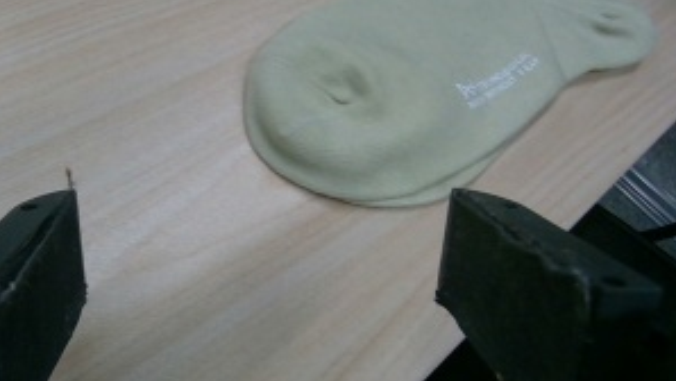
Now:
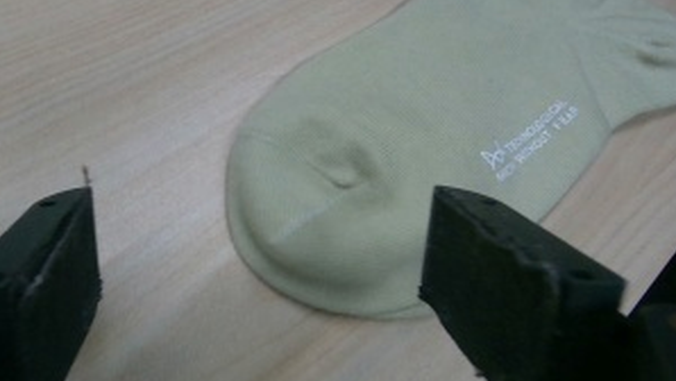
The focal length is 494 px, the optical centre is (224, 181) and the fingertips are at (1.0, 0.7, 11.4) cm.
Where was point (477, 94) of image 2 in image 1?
[455, 42]
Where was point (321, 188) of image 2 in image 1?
[323, 101]
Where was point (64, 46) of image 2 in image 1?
out of view
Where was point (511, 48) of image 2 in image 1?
[485, 11]
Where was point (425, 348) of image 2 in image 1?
[406, 232]
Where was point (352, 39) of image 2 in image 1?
out of view
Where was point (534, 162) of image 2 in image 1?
[501, 98]
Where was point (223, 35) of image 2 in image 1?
out of view
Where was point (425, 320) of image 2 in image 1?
[408, 208]
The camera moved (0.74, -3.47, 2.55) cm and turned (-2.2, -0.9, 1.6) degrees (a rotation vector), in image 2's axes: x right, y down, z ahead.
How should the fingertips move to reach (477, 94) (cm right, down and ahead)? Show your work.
Same point in image 1: (455, 42)
Lens distortion: small
Without the rotation = (455, 42) rotated by (2.2, 0.9, -1.6) degrees = (463, 13)
Disparity in y = 13 - 94 = -81 px
Pixels from centre = 13 - 181 = -168 px
Depth = (focal length * move down - pixels from centre * move ahead) / disparity = (494 * (-3.47) - (-168) * 2.55) / (-81) = (-1714.18 - (-428.4)) / (-81) = -1285.78 / (-81) = 15.9 cm
Right of the camera = (x - centre x) * depth / focal length = (477 - 224) * 15.9 / 494 = 8.1 cm
Down from the camera = (y - centre y) * depth / focal length = (94 - 181) * 15.9 / 494 = -2.8 cm
From the fingertips = (right, down, depth) - fingertips = (8.1, -2.8, 15.9) - (1.0, 0.7, 11.4) = (7.1, -3.5, 4.5) cm
Would the fingertips close on that exact spot? no
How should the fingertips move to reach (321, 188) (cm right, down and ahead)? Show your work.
Same point in image 1: (323, 101)
Lens distortion: small
Without the rotation = (323, 101) rotated by (2.2, 0.9, -1.6) degrees = (329, 78)
Disparity in y = 78 - 188 = -110 px
Pixels from centre = 78 - 181 = -103 px
Depth = (focal length * move down - pixels from centre * move ahead) / disparity = (494 * (-3.47) - (-103) * 2.55) / (-110) = (-1714.18 - (-262.65)) / (-110) = -1451.53 / (-110) = 13.2 cm
Right of the camera = (x - centre x) * depth / focal length = (321 - 224) * 13.2 / 494 = 2.6 cm
Down from the camera = (y - centre y) * depth / focal length = (188 - 181) * 13.2 / 494 = 0.2 cm
From the fingertips = (right, down, depth) - fingertips = (2.6, 0.2, 13.2) - (1.0, 0.7, 11.4) = (1.6, -0.5, 1.8) cm
Would the fingertips close on that exact spot? no
